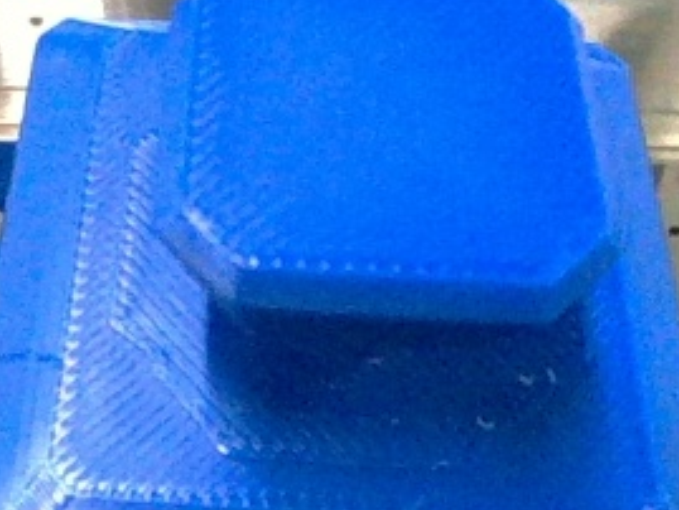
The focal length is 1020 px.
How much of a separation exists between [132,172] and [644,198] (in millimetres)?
35

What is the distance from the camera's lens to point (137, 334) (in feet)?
0.209

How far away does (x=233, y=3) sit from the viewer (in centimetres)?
6.9

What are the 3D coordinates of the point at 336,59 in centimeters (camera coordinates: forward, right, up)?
(6.7, 0.0, 1.3)

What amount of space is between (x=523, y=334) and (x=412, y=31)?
0.84 inches

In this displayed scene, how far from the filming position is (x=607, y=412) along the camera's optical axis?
67mm

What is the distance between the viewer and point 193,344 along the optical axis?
0.064m

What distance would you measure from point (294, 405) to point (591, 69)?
0.100ft

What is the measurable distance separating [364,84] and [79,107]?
0.87 inches

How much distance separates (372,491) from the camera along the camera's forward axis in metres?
0.062

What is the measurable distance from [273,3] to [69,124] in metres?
0.017

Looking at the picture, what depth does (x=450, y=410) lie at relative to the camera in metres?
0.064

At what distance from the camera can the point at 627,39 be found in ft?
1.948

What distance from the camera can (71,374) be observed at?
6.2 cm

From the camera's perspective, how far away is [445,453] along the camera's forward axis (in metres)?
0.063

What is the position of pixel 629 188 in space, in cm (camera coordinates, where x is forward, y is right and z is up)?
(6.8, 1.8, 0.4)

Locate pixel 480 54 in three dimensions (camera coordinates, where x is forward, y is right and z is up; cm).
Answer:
(6.9, 0.9, 1.3)
